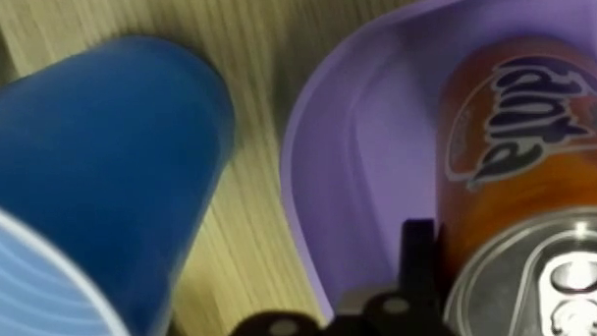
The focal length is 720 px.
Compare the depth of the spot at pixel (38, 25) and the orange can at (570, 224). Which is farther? the spot at pixel (38, 25)
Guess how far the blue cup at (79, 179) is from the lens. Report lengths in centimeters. 16.7 centimeters
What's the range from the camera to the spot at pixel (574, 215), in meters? 0.129 meters
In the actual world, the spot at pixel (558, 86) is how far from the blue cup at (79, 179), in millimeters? 113 millimeters
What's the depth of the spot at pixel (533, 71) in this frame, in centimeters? 18.2 centimeters
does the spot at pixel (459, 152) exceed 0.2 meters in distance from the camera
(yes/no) no
